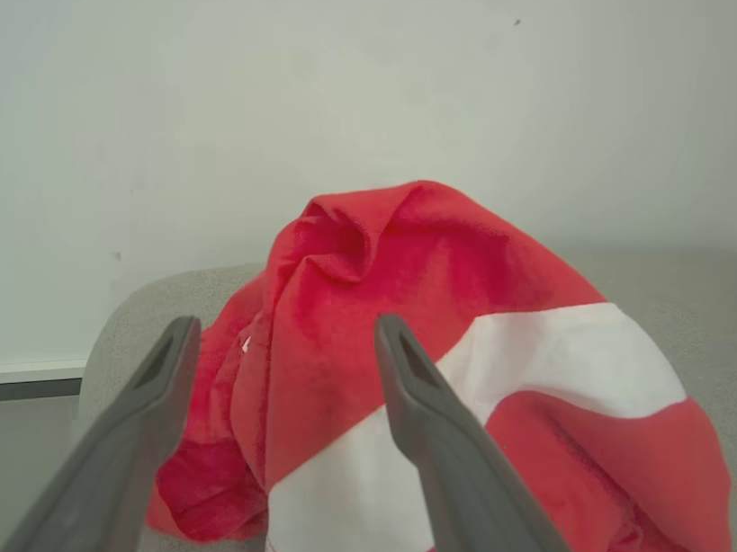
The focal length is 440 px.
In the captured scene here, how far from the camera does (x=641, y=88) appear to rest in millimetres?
518

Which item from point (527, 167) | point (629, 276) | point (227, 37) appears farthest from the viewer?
point (527, 167)

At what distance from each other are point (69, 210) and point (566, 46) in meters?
0.527

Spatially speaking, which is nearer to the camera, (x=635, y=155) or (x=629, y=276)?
(x=629, y=276)

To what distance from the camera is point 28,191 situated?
1.323 ft

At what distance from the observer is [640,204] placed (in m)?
0.628

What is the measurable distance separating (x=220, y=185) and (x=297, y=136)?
9.5cm

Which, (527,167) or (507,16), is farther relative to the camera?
(527,167)

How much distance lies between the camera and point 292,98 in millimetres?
424

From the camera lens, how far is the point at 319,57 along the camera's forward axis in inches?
16.16

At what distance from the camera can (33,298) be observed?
1.559ft

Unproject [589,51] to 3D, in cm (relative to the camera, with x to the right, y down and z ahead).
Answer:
(21.7, -22.1, 47.7)

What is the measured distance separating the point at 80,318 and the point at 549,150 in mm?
602

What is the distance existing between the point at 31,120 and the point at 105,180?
0.080 metres

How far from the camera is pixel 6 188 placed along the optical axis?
0.395 m

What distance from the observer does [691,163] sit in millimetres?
603

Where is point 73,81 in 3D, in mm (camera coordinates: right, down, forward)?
(-257, -173, 361)

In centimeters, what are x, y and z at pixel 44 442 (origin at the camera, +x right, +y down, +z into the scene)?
(-42.2, 21.7, 49.8)

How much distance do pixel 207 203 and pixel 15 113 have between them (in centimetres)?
19.0

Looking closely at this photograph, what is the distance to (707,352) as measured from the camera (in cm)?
37.8

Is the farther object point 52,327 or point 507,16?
point 52,327

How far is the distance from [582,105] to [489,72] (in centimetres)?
12.3

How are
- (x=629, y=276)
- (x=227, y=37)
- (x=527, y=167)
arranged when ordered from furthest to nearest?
1. (x=527, y=167)
2. (x=629, y=276)
3. (x=227, y=37)
